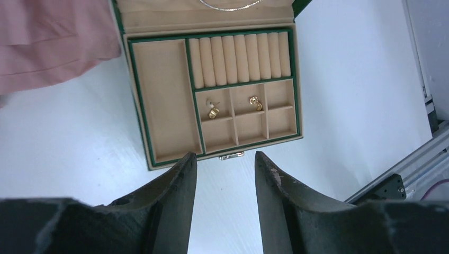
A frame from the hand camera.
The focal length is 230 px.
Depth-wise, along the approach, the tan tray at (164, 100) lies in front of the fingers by 5.0 in.
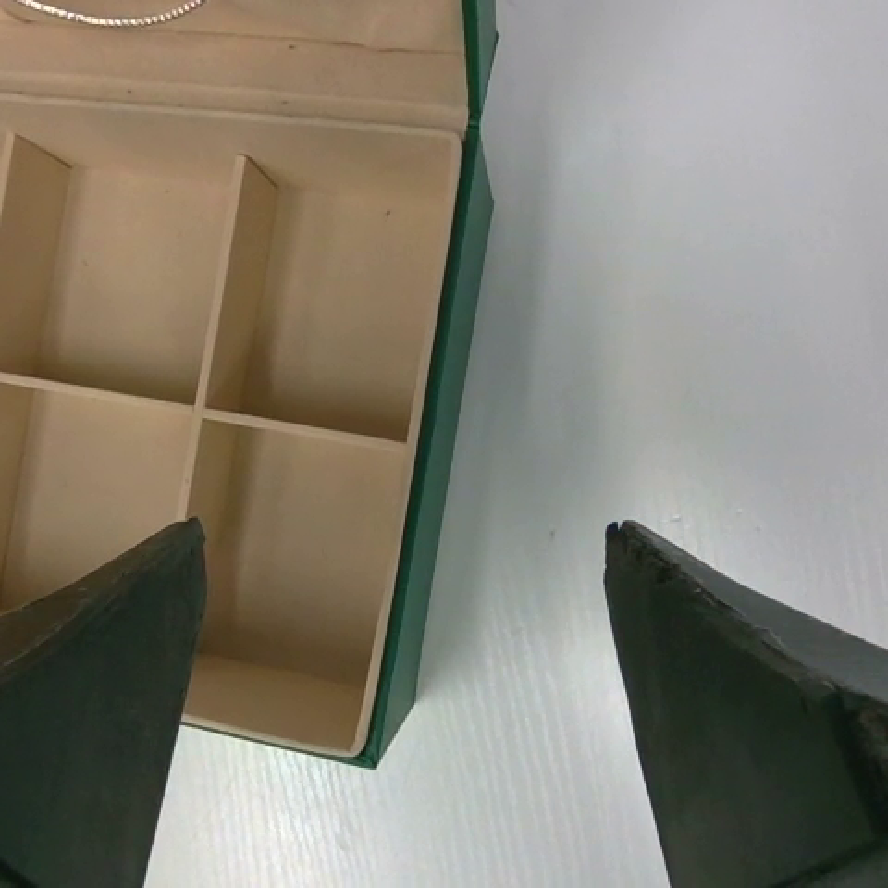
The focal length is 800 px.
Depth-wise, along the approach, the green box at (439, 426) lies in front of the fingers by 2.4 in.
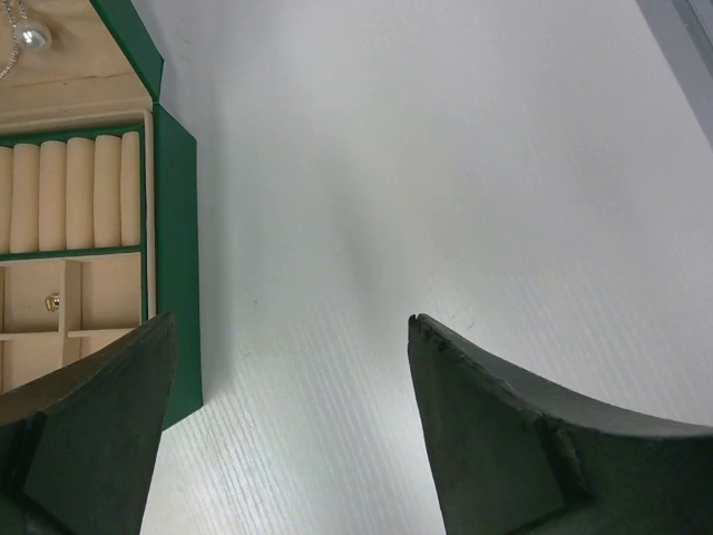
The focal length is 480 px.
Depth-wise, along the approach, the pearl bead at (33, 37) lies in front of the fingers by 5.6 in.
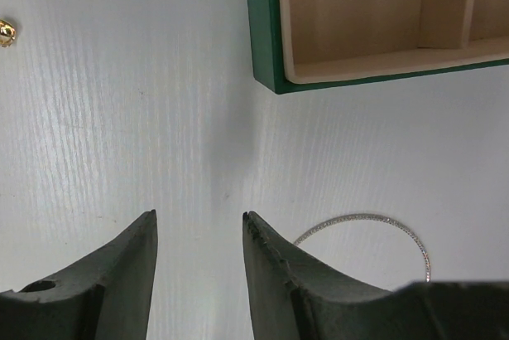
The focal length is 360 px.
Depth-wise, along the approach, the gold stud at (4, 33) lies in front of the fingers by 3.3 in.
